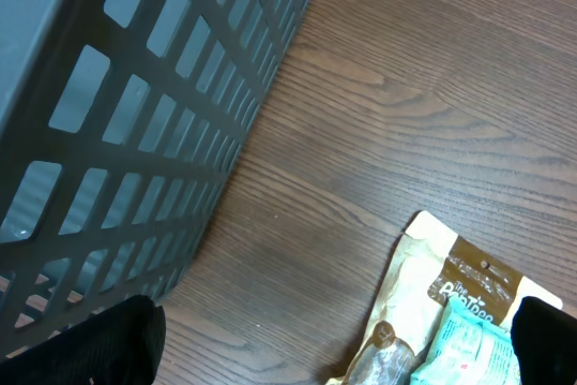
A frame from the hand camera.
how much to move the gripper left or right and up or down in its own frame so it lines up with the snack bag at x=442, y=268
It's 10.4 cm right and 12.3 cm down in the gripper's frame.

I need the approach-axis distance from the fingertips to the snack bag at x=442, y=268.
Around 17.8 cm forward.

